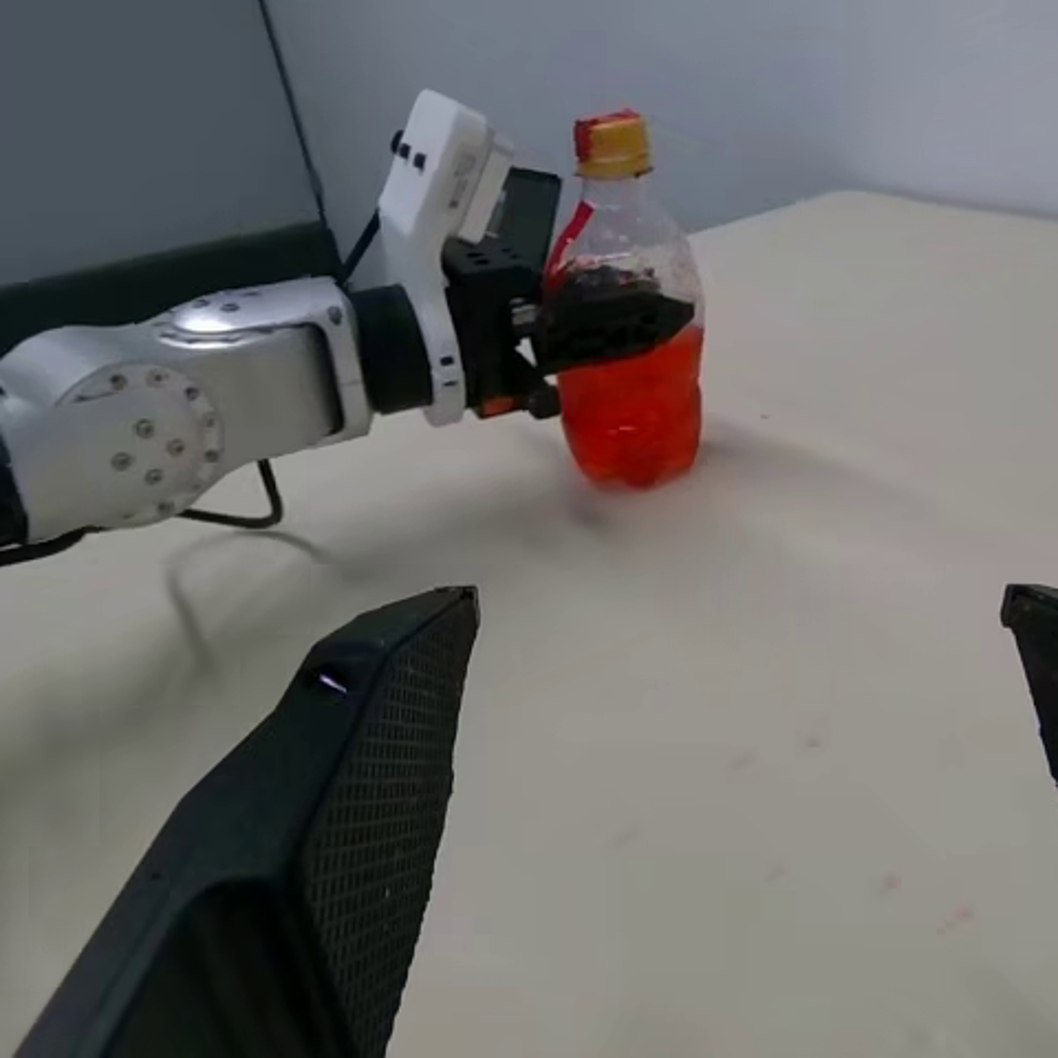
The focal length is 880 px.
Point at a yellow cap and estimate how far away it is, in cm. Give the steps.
Pixel: (611, 144)
Endpoints: (576, 150), (648, 142)
Size in the image = √((648 - 576)² + (150 - 142)²) = 72 px
Actual size ≈ 3.0 cm
Depth = focal length × actual size / size in the image = 880 × 3.0 / 72 = 36.7 cm
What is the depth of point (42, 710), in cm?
31.6
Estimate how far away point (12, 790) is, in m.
0.28
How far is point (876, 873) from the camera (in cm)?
22.3
